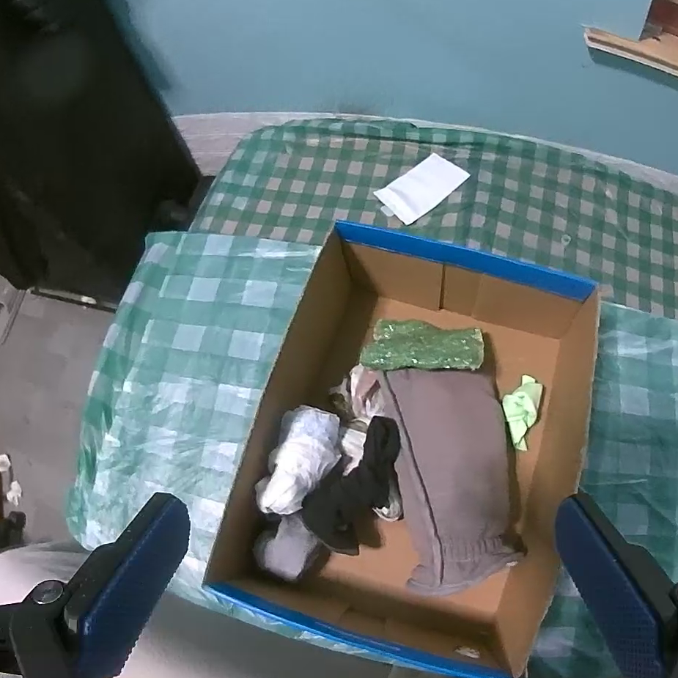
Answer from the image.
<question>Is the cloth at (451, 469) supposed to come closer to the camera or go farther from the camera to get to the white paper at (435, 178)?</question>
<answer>farther</answer>
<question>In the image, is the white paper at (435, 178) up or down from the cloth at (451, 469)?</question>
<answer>up</answer>
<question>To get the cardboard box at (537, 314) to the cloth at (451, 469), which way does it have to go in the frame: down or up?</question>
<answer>down</answer>
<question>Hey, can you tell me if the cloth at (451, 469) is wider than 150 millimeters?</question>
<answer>no</answer>
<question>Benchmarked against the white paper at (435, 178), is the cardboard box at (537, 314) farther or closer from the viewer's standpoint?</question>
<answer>closer</answer>
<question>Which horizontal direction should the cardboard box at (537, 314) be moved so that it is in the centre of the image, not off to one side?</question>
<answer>left</answer>
